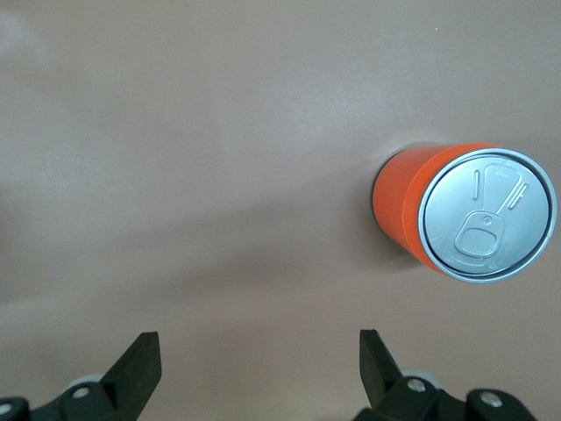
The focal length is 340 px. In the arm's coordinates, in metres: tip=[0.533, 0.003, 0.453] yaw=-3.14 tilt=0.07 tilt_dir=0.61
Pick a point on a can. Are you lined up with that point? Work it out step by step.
Can: pixel (470, 208)
Going straight down, the gripper lands at: (288, 205)
Offset right in the picture ≈ 0.223 m
Offset up in the picture ≈ 0.024 m
Picture right, in the arm's axes = (cos(yaw), sin(yaw)) = (cos(-3.14), sin(-3.14)) = (-1.000, -0.002)
Picture up, in the arm's axes = (-sin(yaw), cos(yaw)) = (0.002, -1.000)
Move = offset right · picture right + offset up · picture up = 0.223 · (-1.000, -0.002) + 0.024 · (0.002, -1.000) = (-0.223, -0.024) m
Goal = tip + move = (0.533, 0.003) + (-0.223, -0.024) = (0.310, -0.021) m
Distance to move = √((-0.223)² + (-0.024)²) = 0.224 m
Lined up (within 0.02 m)? 0.224 ≥ 0.02, so no
